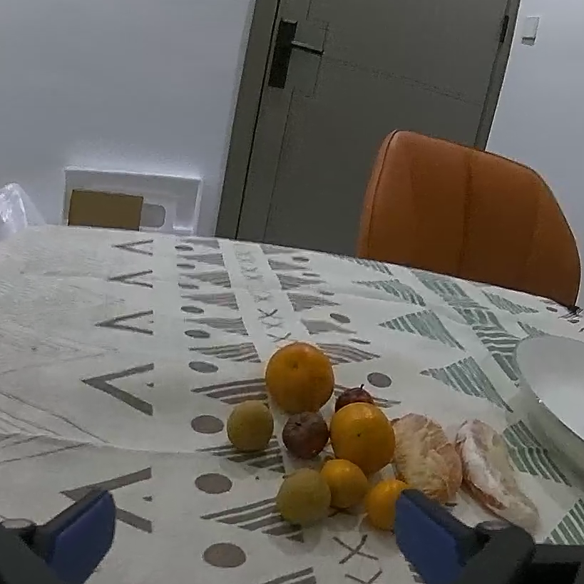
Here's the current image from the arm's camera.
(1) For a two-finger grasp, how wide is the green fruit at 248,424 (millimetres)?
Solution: 25 mm
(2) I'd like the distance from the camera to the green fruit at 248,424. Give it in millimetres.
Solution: 283 mm
